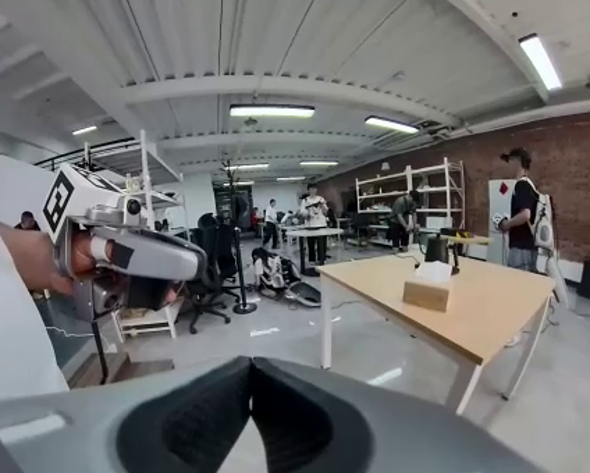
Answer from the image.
> the tissue box near 426,294 or the spot at pixel 416,145 nearer to camera
The tissue box near 426,294.
> the spot at pixel 92,253 or the spot at pixel 404,85 nearer to camera
The spot at pixel 92,253.
> the spot at pixel 77,276 or the spot at pixel 434,210 nearer to camera
The spot at pixel 77,276.
